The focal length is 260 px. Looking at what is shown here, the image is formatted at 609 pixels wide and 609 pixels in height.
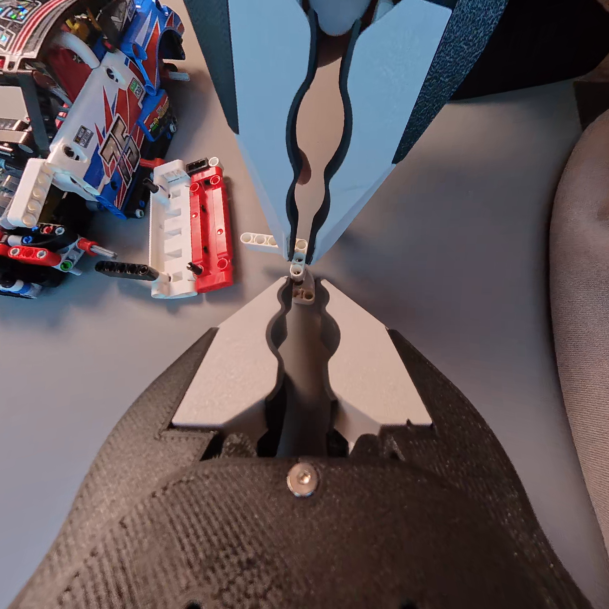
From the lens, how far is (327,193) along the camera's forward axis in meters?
0.115

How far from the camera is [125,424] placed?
6.3cm

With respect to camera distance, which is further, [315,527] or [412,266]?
[412,266]

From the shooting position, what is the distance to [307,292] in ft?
0.506

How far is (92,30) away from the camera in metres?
0.160

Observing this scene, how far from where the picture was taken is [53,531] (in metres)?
0.125

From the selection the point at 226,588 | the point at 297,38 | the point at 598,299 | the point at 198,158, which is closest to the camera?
the point at 226,588

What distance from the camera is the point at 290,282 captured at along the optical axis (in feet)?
0.426

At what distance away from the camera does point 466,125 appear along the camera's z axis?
0.198 m

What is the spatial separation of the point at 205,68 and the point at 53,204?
0.577ft

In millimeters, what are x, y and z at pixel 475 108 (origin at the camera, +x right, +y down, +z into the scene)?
(136, -156, 203)

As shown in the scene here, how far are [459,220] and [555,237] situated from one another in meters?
0.054

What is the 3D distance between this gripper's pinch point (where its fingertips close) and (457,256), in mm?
101

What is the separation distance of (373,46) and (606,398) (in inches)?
6.85

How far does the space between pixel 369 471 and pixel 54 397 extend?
18.1 cm

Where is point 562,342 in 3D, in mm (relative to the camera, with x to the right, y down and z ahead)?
(140, 21, 139)

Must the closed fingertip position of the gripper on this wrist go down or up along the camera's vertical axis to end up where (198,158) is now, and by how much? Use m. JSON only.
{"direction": "up", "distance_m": 0.098}

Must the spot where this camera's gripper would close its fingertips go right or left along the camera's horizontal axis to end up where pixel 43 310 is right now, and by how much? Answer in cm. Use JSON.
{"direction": "left", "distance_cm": 16.4}

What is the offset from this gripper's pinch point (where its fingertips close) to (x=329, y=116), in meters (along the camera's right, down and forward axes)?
(0.020, -0.136, 0.053)

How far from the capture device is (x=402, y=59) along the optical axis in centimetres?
8.0

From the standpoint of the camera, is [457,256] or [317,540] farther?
[457,256]

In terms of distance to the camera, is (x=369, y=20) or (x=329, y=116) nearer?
(x=369, y=20)

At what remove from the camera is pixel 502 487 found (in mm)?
53

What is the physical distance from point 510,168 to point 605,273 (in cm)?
10.0

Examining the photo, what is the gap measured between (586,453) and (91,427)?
252mm

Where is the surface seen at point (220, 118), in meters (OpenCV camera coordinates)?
(-0.068, -0.151, 0.208)

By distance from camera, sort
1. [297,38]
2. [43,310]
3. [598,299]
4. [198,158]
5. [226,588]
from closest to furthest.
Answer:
[226,588]
[297,38]
[598,299]
[43,310]
[198,158]
